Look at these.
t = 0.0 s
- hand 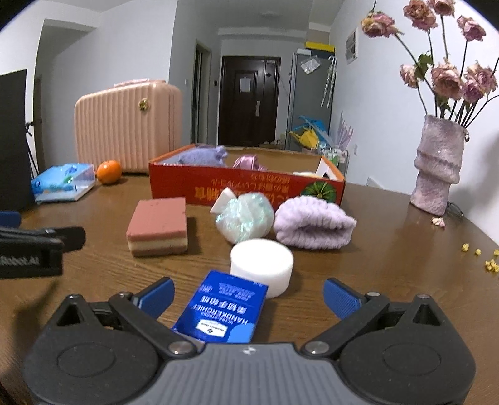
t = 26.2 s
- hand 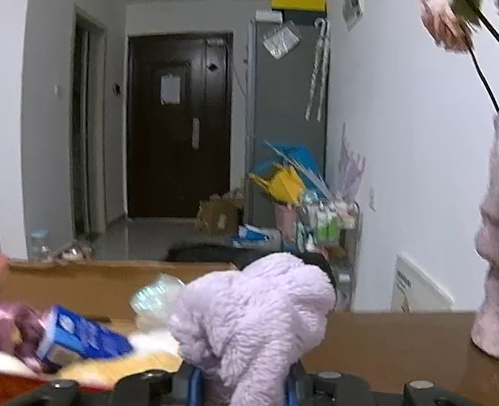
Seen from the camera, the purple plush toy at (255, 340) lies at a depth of ten centimetres.
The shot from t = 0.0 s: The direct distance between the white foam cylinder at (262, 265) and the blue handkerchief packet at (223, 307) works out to six centimetres.
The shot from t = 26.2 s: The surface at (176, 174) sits four hundred seventy centimetres from the camera.
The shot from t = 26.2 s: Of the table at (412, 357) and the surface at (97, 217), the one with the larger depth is the surface at (97, 217).
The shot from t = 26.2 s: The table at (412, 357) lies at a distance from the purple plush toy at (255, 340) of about thirty-three centimetres.
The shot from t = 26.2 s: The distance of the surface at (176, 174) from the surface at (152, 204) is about forty-five centimetres.
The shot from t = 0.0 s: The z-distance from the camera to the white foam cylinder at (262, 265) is twenty centimetres.
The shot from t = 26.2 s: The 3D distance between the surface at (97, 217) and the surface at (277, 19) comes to two hundred forty-two centimetres.
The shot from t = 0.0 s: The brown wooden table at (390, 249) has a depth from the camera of thirty centimetres.
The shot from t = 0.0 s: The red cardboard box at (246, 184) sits thirty-six centimetres from the camera.
